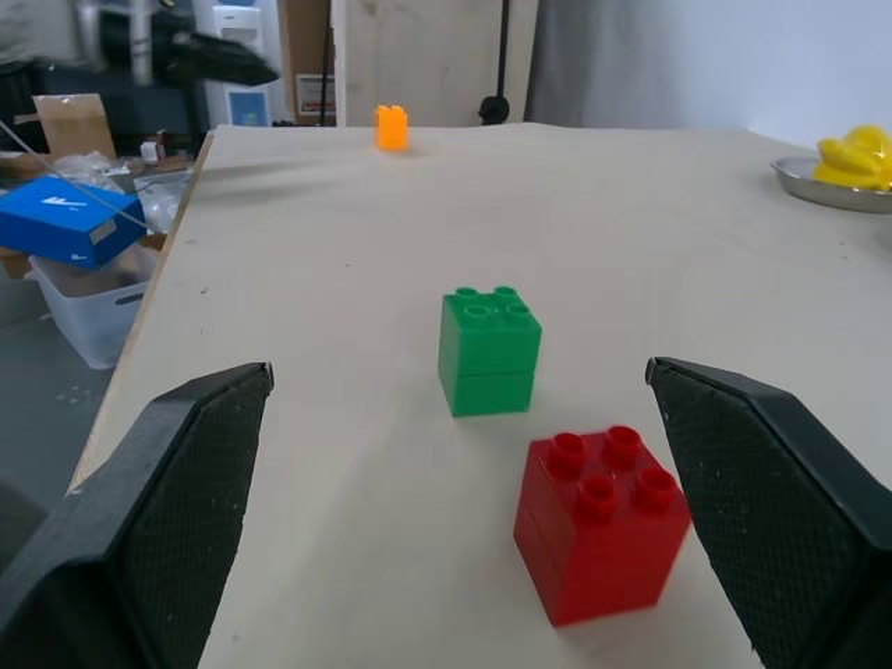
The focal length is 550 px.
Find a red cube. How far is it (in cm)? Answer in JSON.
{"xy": [602, 521], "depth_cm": 12.8}
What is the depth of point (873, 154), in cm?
48.6
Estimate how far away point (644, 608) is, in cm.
14.8
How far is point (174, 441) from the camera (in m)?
0.067
